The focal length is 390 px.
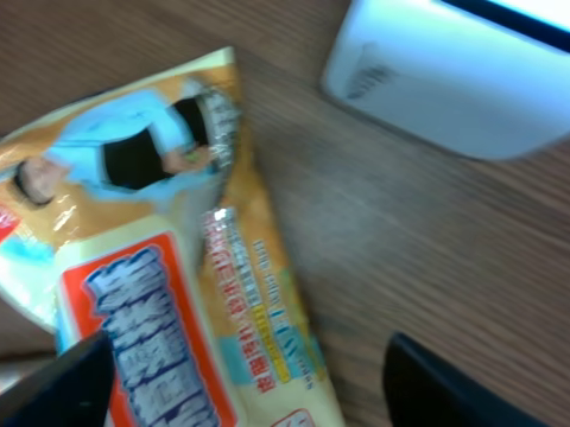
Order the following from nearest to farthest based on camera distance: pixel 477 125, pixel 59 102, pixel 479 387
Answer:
pixel 479 387 → pixel 477 125 → pixel 59 102

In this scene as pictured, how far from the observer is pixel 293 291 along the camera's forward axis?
170 mm

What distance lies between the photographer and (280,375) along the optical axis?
0.161m

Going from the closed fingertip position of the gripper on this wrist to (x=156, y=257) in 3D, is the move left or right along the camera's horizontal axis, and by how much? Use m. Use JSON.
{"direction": "left", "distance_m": 0.038}

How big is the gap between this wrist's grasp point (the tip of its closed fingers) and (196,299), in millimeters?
59

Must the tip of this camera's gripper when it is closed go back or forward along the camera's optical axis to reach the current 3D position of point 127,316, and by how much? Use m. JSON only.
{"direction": "forward", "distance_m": 0.040}

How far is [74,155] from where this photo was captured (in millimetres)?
132

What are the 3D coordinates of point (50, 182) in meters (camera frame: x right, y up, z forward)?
(-0.083, 0.011, 0.129)

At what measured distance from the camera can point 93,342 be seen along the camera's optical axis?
0.266 ft

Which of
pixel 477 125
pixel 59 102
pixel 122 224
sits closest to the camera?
pixel 122 224

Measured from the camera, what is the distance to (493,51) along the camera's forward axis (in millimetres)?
127

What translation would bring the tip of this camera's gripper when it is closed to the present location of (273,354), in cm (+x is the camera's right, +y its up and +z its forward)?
(0.5, -2.4, 6.6)

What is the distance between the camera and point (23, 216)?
0.128m

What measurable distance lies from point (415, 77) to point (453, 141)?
4.8 cm

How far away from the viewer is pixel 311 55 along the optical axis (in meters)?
0.185

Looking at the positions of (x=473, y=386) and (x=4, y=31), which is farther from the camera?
(x=4, y=31)

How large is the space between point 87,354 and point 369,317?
5.45 inches

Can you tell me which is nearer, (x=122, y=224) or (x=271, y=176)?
(x=122, y=224)

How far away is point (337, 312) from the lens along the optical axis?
7.33 inches

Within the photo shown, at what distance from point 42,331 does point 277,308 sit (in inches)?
4.69

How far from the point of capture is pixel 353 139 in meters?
0.186

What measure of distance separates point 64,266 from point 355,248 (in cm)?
12.5

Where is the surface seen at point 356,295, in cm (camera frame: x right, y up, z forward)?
(3.3, -3.9, 18.7)

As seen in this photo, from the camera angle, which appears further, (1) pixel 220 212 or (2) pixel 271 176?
(2) pixel 271 176

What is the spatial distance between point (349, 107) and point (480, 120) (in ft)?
0.182

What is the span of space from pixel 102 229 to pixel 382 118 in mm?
131

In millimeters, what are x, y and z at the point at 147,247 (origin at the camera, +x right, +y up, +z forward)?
(-51, -13, 139)
